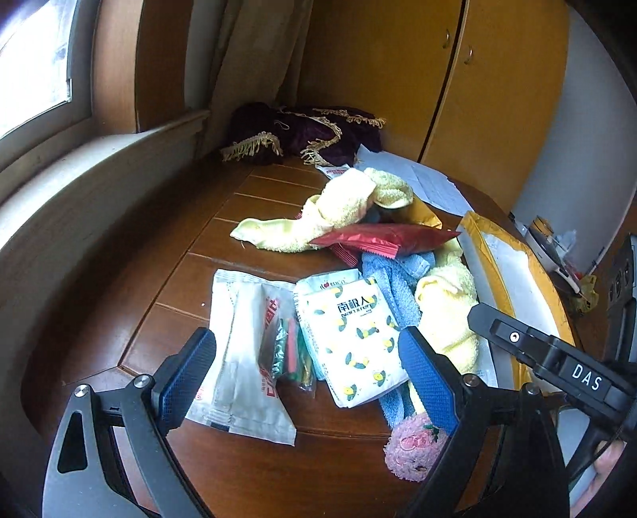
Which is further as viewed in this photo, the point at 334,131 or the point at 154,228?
the point at 334,131

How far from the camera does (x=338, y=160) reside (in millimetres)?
433

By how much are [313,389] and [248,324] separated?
0.227 ft

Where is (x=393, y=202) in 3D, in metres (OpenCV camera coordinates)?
(0.083, -0.056, 0.219)

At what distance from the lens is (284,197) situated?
34.0cm

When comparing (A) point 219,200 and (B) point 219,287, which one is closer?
(B) point 219,287

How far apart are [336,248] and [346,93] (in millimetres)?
528

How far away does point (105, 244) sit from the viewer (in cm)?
23.3

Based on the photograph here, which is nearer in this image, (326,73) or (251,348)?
(251,348)

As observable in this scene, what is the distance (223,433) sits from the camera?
13.3 centimetres

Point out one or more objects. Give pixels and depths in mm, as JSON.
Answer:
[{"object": "foil packet", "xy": [382, 237], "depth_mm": 206}]

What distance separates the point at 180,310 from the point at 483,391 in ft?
0.724

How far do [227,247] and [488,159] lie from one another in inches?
31.74

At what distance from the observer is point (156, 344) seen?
0.552 ft

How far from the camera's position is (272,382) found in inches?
6.30

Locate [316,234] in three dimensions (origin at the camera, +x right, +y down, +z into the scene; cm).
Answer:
(1.0, -2.6, 23.4)

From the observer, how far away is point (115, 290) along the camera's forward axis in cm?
19.4

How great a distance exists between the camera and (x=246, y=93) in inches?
14.27
